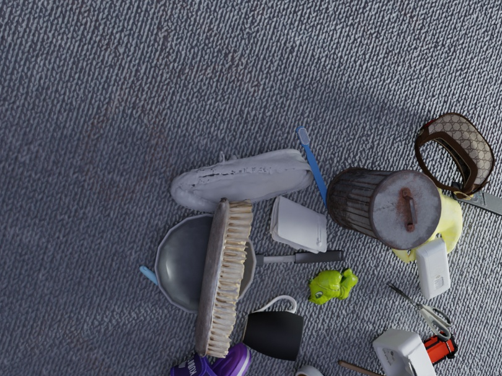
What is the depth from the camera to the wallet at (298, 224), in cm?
103.1
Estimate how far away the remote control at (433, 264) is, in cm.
111.8
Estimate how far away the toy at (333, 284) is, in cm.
108.3
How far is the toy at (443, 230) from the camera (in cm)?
110.7
